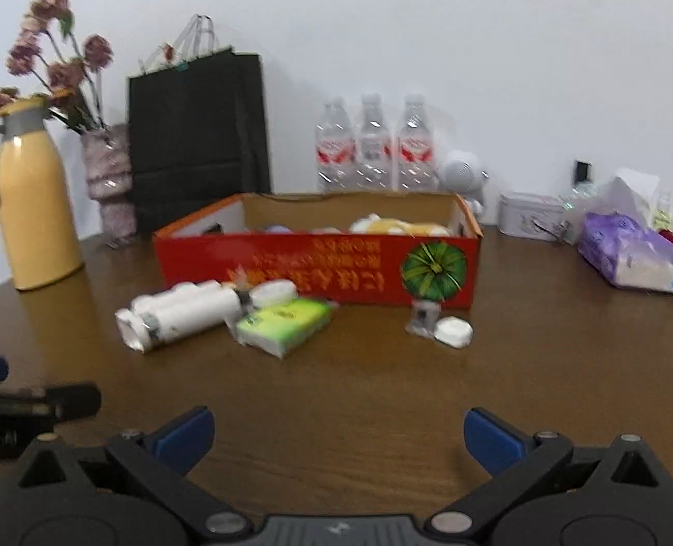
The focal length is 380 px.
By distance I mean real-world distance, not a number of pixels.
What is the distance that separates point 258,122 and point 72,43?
2.016ft

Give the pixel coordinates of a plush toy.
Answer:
(397, 227)

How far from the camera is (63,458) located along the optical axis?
0.061 meters

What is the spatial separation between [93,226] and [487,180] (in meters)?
0.911

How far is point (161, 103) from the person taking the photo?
60.4cm

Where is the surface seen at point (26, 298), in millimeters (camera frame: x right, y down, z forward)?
(-483, 22, 459)

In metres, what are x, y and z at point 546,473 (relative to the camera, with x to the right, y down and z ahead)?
(0.045, 0.041, 0.064)

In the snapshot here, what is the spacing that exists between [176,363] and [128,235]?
21.69 inches

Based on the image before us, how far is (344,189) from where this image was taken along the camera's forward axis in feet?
2.148

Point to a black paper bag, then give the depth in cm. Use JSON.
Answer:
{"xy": [195, 128], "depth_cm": 60.2}

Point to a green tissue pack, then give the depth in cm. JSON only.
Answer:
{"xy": [286, 325], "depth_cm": 29.4}

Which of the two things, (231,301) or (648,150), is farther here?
(648,150)

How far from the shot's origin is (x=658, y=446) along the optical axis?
0.530ft

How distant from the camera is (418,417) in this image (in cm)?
21.9

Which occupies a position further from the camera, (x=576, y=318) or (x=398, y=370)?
(x=576, y=318)

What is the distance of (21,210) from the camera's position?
0.451 metres

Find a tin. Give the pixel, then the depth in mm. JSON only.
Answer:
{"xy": [529, 214], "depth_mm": 564}

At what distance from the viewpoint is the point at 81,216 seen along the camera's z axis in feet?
2.780

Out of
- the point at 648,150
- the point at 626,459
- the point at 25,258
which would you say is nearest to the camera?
the point at 626,459

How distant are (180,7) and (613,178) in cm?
84.3

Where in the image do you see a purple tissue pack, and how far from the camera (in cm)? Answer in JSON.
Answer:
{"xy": [625, 250], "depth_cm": 36.6}

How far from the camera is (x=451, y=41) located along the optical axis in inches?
22.06

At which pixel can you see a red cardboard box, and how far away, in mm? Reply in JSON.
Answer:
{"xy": [319, 270], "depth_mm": 358}
